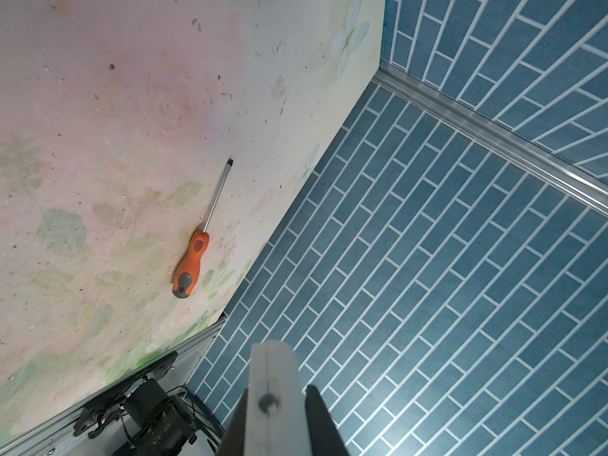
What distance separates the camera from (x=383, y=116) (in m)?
0.670

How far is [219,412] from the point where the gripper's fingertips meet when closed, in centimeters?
84.5

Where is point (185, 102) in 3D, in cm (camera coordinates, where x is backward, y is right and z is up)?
(-21.9, -10.4, 10.0)

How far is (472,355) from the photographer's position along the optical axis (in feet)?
1.964

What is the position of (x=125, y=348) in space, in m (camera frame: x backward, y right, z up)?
(-0.347, -0.270, -0.169)

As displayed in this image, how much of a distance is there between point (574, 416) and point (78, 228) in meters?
0.899

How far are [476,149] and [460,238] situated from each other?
186mm

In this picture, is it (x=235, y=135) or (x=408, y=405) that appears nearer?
(x=235, y=135)

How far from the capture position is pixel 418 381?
61.9 cm

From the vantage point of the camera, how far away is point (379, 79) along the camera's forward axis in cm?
65.8

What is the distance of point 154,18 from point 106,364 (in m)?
0.397

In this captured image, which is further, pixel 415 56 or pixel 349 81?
pixel 415 56

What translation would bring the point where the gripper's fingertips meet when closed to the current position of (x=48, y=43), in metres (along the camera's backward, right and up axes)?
(-0.038, -0.123, 0.148)

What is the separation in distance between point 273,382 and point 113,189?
0.209 meters

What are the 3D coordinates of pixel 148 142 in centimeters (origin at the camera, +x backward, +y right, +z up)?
(-20.7, -13.1, 6.6)

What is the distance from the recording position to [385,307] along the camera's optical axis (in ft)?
2.108

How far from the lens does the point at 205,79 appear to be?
0.224 metres

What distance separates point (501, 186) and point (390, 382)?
19.27 inches

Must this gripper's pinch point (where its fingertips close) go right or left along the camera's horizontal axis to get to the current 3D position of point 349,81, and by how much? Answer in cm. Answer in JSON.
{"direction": "right", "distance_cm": 9.1}

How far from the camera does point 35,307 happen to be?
0.191 m

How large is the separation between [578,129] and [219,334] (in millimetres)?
879

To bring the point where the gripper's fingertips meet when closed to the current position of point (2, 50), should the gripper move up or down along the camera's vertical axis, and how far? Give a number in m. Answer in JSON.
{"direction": "up", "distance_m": 0.138}

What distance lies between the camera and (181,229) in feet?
1.020

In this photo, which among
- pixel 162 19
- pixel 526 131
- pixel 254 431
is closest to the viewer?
pixel 254 431

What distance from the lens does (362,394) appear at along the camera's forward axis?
2.115 feet

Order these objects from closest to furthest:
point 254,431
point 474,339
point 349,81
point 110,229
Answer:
point 254,431, point 110,229, point 349,81, point 474,339

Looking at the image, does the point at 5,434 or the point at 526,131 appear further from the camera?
the point at 526,131
